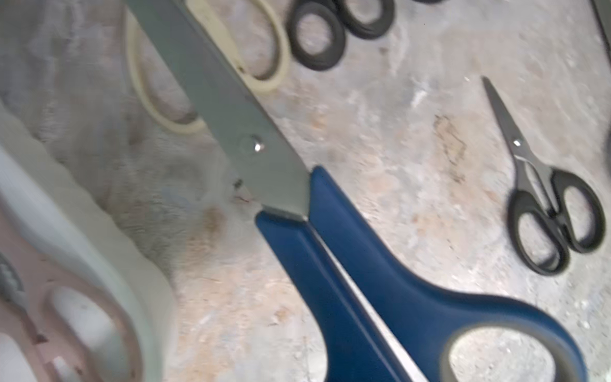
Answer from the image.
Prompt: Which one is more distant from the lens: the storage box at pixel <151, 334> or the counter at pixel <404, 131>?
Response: counter

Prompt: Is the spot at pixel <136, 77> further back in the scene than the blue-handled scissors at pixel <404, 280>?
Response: yep

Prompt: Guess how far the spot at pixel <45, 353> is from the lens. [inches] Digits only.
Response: 7.1

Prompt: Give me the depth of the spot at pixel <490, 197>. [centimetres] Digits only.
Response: 20.6

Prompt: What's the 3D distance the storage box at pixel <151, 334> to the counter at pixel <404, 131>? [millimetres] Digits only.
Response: 163

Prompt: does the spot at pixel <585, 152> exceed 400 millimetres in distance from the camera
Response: nope

